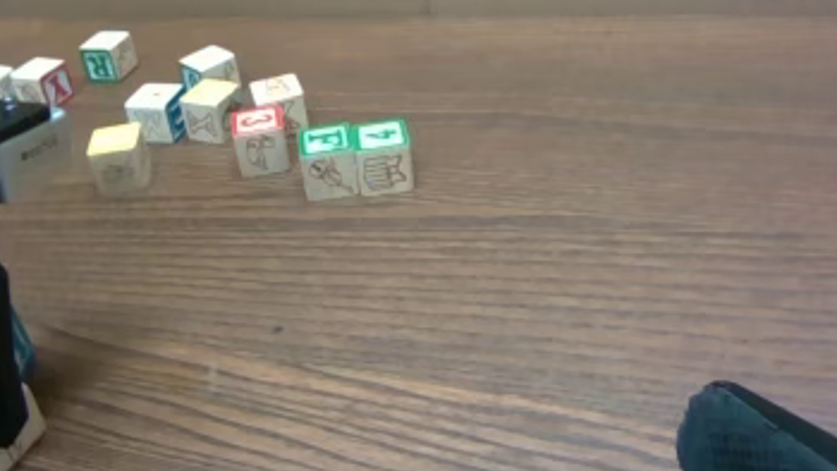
[request] In which direction, left or right, would the pale picture cube near x=261, y=142 travel across the frame if it were taken away from the middle?
(A) right
(B) left
[reply] B
[request] Was the camera aimed too far left to have the pale picture cube near x=261, y=142 centred?
(A) no
(B) yes
[reply] A
